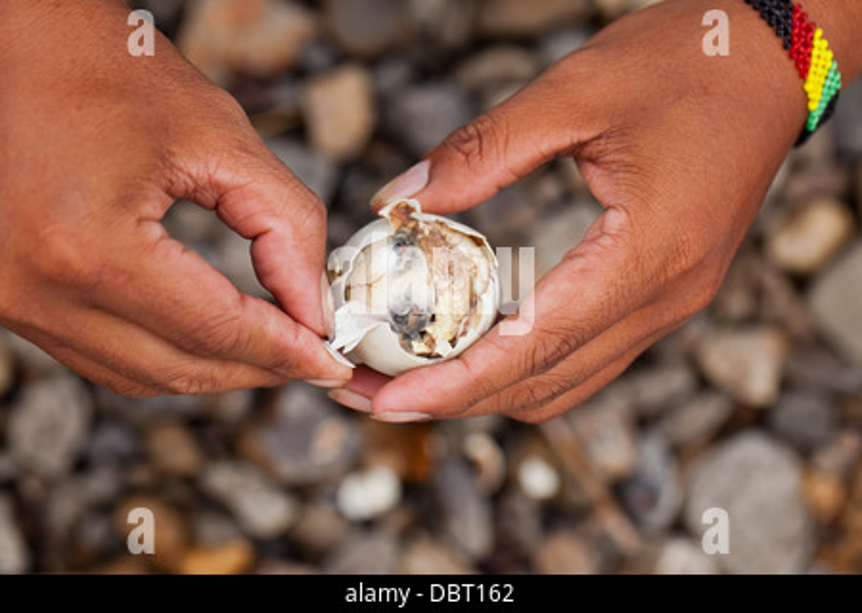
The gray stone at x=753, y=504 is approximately 5.3 centimetres in width.
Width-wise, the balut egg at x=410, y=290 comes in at 4.8 centimetres.
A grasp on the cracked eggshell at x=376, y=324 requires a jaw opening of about 4.9 centimetres.
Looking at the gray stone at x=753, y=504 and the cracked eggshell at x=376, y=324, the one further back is the gray stone.
